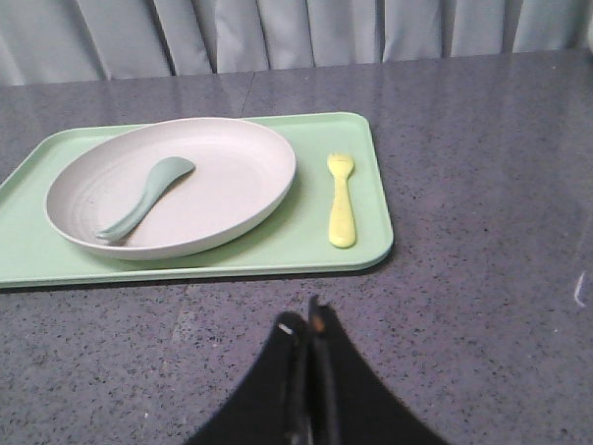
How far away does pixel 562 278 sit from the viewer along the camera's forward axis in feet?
1.13

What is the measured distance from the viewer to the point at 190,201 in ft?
1.48

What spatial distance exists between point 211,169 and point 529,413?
351 millimetres

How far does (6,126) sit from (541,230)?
655 millimetres

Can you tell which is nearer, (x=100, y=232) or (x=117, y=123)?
(x=100, y=232)

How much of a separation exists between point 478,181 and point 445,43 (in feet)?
1.19

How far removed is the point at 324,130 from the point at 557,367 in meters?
0.35

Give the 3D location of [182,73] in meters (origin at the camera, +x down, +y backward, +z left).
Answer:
(-0.235, -0.761, 0.180)

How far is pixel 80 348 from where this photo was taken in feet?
1.09

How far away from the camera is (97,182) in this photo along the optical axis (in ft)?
1.59

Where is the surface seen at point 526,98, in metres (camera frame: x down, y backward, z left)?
(-0.150, -0.587, -0.278)

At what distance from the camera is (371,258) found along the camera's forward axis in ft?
1.17

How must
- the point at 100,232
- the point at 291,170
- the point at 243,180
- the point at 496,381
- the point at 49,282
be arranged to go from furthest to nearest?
1. the point at 243,180
2. the point at 291,170
3. the point at 100,232
4. the point at 49,282
5. the point at 496,381

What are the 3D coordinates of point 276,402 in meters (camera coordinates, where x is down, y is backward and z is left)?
(0.028, -0.076, 0.003)

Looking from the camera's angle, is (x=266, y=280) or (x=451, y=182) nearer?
(x=266, y=280)

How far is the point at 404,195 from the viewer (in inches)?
17.44

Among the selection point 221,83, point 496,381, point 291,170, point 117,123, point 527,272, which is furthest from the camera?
point 221,83

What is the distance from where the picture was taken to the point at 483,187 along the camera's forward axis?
1.455ft

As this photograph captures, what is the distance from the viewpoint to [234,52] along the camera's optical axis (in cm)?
73.9

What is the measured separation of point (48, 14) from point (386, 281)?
660 millimetres

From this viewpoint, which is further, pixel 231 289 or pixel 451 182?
pixel 451 182

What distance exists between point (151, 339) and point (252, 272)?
0.08m

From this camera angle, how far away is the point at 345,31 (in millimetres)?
722
